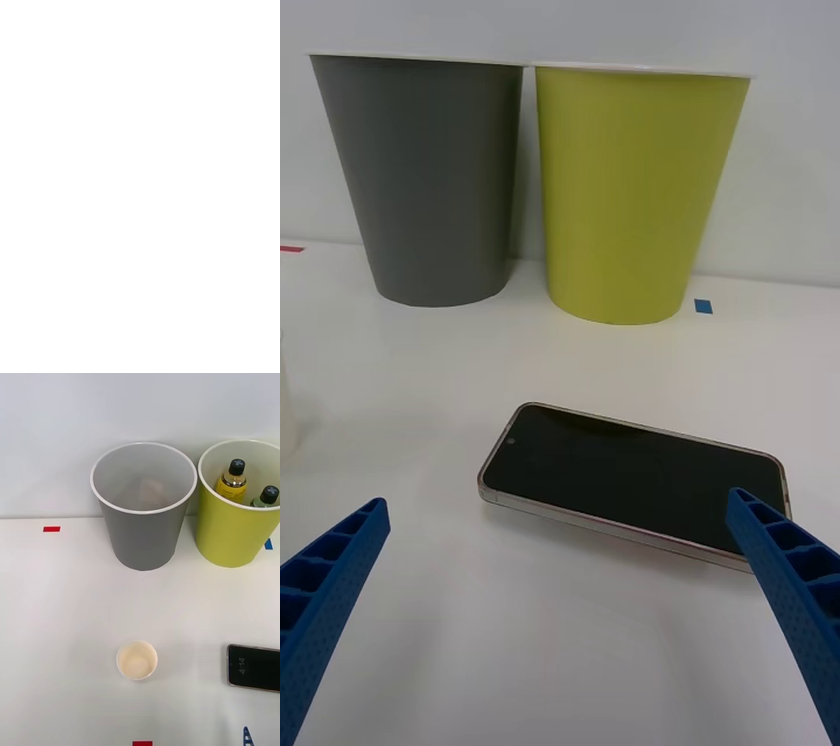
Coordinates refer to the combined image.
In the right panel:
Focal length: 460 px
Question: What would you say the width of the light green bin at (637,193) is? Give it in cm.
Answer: 16.7 cm.

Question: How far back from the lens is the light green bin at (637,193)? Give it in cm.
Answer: 40.2 cm.

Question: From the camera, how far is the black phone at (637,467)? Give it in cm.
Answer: 25.7 cm.

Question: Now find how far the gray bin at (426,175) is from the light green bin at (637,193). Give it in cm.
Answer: 19.4 cm.

